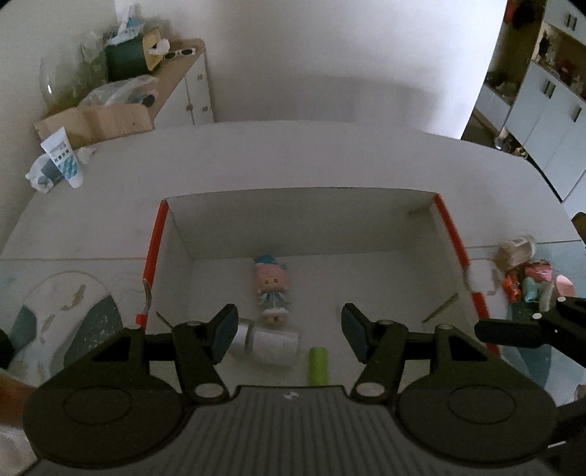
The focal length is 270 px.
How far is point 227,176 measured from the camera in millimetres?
411

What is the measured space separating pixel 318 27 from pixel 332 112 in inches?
15.99

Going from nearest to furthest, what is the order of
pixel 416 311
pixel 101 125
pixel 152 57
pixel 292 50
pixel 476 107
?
pixel 416 311, pixel 101 125, pixel 152 57, pixel 292 50, pixel 476 107

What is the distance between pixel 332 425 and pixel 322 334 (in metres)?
0.238

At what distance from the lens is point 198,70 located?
0.771 metres

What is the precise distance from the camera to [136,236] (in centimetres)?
34.0

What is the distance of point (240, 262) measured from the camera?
31.9 cm

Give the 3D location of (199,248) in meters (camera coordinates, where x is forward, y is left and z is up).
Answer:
(0.301, 0.104, -0.006)

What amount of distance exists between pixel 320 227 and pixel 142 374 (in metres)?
0.243

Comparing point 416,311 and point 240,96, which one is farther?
point 240,96

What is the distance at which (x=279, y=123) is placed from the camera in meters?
0.499

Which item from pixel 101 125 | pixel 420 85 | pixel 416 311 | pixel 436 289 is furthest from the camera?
pixel 420 85

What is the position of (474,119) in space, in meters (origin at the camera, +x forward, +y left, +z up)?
(2.180, -1.922, 1.296)

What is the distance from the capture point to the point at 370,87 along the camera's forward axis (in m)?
1.017

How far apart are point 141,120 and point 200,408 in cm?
59.1

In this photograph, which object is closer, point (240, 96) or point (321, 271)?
point (321, 271)

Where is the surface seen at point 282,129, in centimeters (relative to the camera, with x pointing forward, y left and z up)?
(48.5, 1.6, 21.4)

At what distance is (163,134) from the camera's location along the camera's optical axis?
481 mm

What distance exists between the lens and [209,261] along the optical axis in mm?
318

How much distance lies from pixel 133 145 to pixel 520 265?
2.383 feet

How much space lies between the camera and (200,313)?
0.283 meters

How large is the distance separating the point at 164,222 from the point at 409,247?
0.920ft

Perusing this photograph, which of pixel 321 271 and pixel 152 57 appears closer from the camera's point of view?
pixel 321 271
